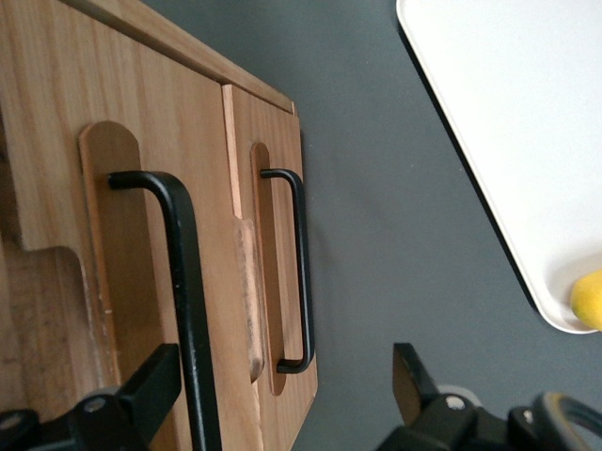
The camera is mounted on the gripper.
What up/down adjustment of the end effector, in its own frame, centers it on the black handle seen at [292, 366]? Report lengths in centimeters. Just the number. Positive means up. -8.0
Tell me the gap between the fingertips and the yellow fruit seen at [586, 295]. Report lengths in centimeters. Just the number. 30.1
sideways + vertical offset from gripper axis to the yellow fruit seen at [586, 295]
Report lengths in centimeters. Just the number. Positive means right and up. [25.5, -2.8]
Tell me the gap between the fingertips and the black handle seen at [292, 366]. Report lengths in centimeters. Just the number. 15.6
